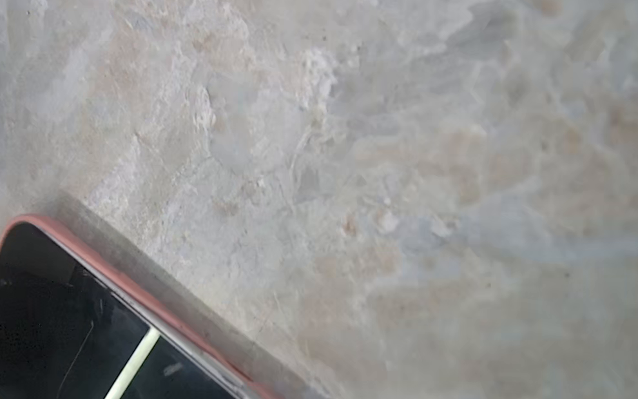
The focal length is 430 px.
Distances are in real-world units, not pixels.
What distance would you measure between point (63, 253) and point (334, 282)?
0.328ft

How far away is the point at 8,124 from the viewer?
163 millimetres

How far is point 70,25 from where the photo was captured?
165mm

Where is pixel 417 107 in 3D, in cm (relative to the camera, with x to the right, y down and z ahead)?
(2.9, -2.6, 15.6)

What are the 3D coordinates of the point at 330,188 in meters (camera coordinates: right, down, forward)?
(0.002, -0.003, 0.154)

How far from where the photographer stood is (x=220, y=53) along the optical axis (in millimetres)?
161

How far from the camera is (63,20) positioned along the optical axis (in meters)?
0.166

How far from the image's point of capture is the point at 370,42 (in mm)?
159

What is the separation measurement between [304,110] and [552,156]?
7.6cm

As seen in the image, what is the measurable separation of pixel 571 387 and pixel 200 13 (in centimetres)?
16.8

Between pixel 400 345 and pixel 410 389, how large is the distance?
0.014m

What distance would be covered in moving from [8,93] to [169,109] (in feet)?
0.237

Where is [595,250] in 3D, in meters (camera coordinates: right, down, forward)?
(0.079, 0.016, 0.149)

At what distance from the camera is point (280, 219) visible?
0.154m

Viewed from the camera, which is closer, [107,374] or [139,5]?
[107,374]

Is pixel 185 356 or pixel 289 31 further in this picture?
pixel 289 31

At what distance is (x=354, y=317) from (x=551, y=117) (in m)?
0.081

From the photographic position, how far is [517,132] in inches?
6.04

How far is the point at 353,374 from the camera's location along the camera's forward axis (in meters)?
0.148

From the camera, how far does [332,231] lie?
15.3cm
